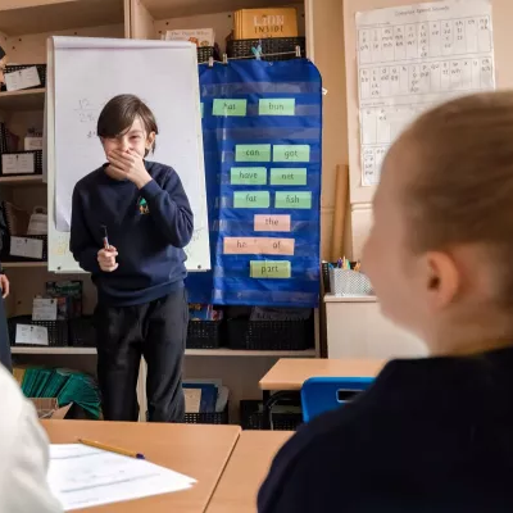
Query: Measure the width of the black school trousers at (149,344) from the image.
Result: Somewhere near 0.29 meters.
Query: Measure the width of the boy standing from the image.
Result: Somewhere near 0.34 meters.
Query: Give the true size of the cardboard tube along its longest axis.
Result: I'd say 0.43 meters.
Query: How far away from the viewer does the black school trousers at (149,344) sit?
Result: The black school trousers at (149,344) sits about 3.17 meters away.
Query: Checking: how far is the boy standing from my camera right now?
Result: 3.12 meters or so.
Query: dist the boy standing at (136,264) to the black school trousers at (149,344)?
Result: Estimated: 0.27 meters.
